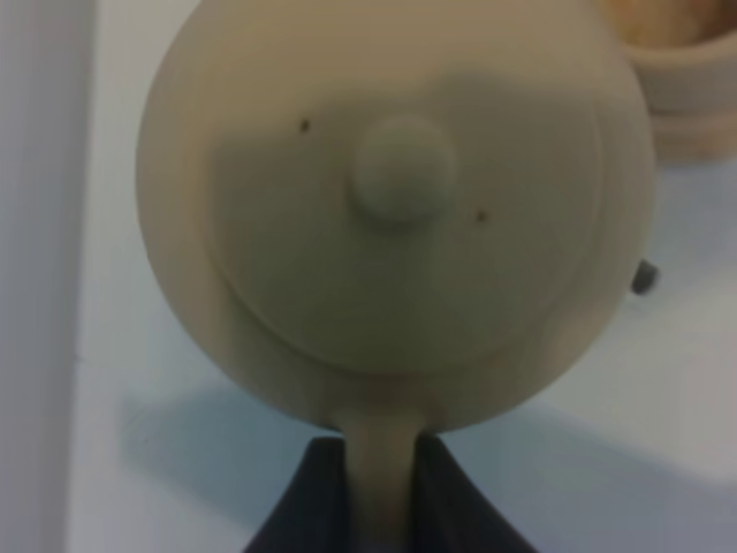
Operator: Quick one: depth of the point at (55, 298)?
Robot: about 27.5 centimetres
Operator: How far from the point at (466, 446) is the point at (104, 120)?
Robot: about 17.9 centimetres
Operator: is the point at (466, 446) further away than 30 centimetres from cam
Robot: no
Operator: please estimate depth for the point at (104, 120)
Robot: about 26.6 centimetres
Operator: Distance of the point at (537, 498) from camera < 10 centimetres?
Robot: no
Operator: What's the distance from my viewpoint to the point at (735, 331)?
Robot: about 16.4 centimetres
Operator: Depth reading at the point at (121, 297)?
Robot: about 26.3 centimetres
